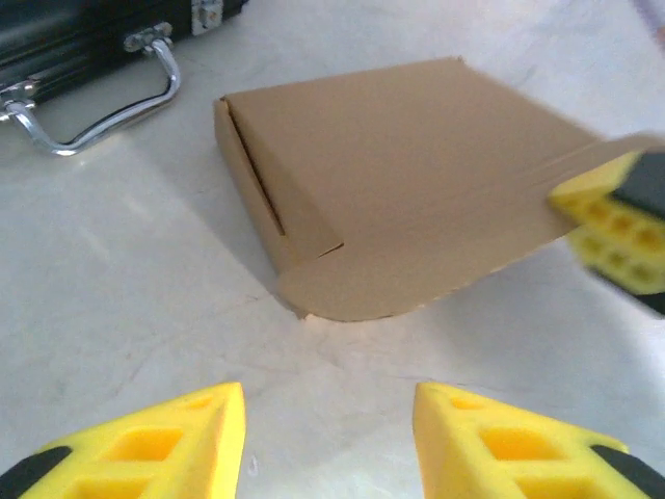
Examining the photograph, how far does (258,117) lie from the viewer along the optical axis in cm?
24.1

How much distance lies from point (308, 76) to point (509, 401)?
0.289m

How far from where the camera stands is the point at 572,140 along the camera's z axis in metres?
0.245

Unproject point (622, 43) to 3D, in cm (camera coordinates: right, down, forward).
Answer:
(37.0, -25.9, 50.4)

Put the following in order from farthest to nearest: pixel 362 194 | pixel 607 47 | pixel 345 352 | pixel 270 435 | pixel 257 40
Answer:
pixel 607 47 > pixel 257 40 > pixel 345 352 > pixel 270 435 > pixel 362 194

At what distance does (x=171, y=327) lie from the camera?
23.2 cm

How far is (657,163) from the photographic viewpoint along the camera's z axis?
175mm

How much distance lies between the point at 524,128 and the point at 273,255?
176 millimetres

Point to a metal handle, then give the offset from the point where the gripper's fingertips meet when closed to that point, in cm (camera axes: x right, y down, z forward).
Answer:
[112, 122], offset (-13.8, -11.8, 16.7)

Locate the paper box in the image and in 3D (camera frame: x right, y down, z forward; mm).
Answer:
[405,177], at (41, -38, 213)

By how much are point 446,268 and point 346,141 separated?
0.102 metres

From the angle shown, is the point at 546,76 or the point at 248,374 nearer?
the point at 248,374

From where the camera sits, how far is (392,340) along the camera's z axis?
0.874 ft

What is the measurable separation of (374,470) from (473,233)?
5.80 inches

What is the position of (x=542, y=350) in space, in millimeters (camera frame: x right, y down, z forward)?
(158, 73, 295)

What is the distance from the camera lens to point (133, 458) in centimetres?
7.1

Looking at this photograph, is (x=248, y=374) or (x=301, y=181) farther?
(x=248, y=374)

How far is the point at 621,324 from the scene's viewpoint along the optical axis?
326 millimetres

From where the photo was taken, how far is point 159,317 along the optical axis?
23.3 centimetres
